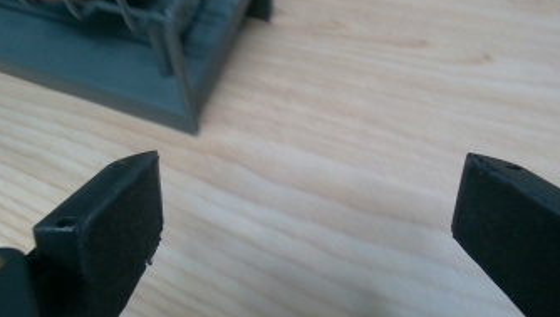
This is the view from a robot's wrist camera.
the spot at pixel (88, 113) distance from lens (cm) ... 17.4
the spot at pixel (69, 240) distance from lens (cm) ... 5.9
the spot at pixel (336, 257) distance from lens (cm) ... 13.3
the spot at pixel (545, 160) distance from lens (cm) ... 15.7
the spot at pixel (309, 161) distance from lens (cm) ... 15.7
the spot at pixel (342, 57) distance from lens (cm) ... 19.6
